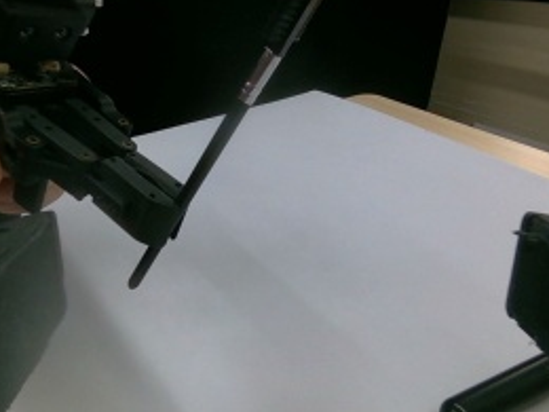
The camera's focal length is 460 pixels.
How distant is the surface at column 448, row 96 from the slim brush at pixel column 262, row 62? 171.2 centimeters.
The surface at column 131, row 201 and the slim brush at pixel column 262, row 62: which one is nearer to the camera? The slim brush at pixel column 262, row 62.
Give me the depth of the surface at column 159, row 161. 46.8 centimeters.
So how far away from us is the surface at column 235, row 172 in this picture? 44.2 centimeters.
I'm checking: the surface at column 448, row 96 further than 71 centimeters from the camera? Yep.
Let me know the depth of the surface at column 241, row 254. 33.2 centimeters.
